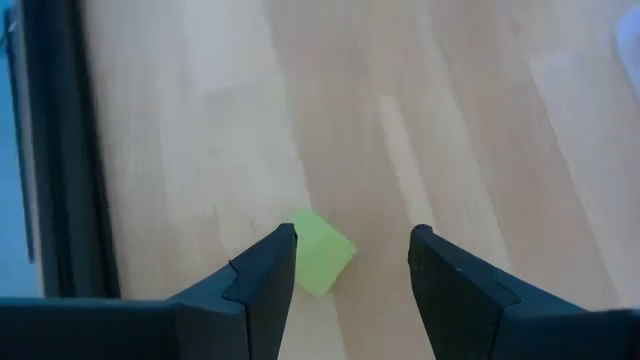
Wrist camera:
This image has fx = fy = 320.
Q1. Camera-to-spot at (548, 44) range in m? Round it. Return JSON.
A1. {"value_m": 0.19}

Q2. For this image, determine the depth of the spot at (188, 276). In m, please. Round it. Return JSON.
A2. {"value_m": 0.16}

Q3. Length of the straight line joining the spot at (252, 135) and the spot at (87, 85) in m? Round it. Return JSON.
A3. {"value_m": 0.09}

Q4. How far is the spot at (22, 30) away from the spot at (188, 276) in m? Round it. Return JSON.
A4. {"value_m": 0.14}

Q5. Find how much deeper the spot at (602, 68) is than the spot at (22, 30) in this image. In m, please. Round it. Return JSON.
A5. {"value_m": 0.03}

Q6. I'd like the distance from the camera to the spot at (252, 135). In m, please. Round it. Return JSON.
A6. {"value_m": 0.17}

